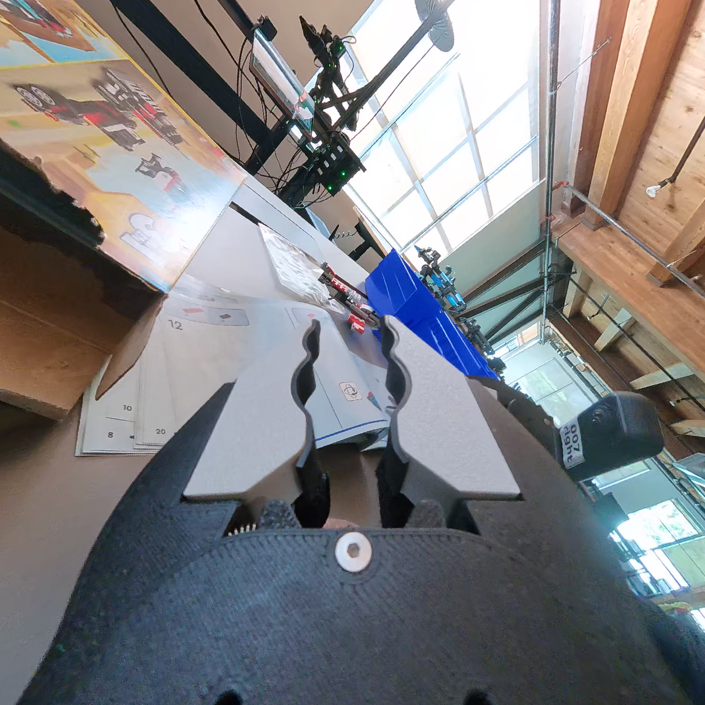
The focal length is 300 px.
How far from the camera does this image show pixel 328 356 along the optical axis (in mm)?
245

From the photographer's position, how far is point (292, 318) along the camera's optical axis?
250 millimetres

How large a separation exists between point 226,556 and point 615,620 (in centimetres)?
6.2

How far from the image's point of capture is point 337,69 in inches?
59.04

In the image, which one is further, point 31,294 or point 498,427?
point 31,294

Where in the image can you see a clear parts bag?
[293,267]

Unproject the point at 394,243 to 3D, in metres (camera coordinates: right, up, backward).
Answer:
(0.567, 1.455, -3.954)

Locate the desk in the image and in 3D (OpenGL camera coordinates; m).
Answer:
(46, 515), at (-0.097, -0.052, -0.094)

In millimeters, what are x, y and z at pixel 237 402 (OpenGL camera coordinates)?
(-34, -15, -86)

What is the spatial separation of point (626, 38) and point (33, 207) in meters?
4.07

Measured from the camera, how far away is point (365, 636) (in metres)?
0.04

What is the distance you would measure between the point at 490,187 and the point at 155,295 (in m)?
4.68

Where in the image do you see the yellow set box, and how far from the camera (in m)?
(126, 152), 0.162 m

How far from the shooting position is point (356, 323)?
404mm

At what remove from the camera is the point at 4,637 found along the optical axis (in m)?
0.08

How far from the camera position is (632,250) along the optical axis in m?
4.29

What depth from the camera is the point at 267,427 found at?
0.08 m

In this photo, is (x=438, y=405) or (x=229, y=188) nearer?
(x=438, y=405)

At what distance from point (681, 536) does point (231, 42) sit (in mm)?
8335

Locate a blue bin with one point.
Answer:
(412, 305)

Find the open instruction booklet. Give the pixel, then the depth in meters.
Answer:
(343,393), 0.228 meters

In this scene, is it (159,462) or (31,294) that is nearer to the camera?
(159,462)
